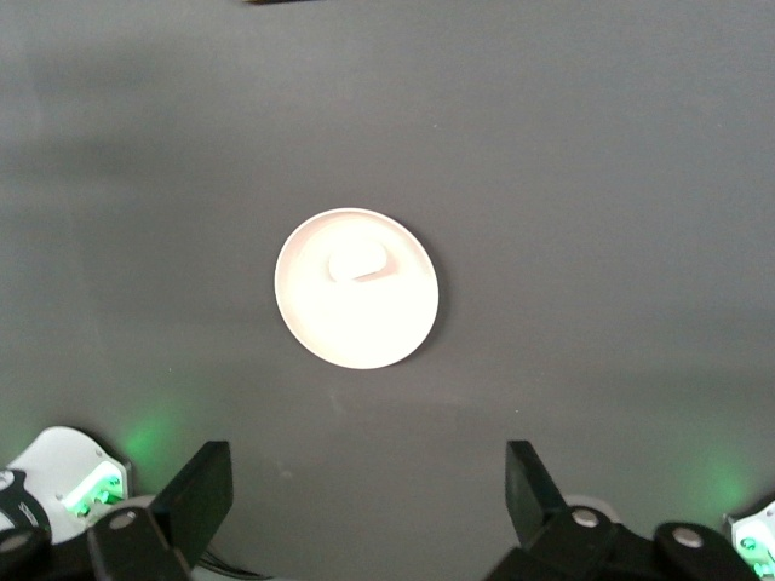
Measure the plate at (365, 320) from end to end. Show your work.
Physical size ≈ 19.1 cm
Edge pixels: (275, 288), (437, 288)
Size in the image = 437 − 275 = 162 px
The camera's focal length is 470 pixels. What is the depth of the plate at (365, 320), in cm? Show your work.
Distance from the camera = focal length × physical size / size in the image = 470 × 19.1 / 162 = 55.4 cm
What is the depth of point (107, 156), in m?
0.568
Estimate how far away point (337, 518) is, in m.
0.680
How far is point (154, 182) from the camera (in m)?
0.568
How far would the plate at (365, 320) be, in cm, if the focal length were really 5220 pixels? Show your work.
Distance from the camera = focal length × physical size / size in the image = 5220 × 19.1 / 162 = 615.4 cm
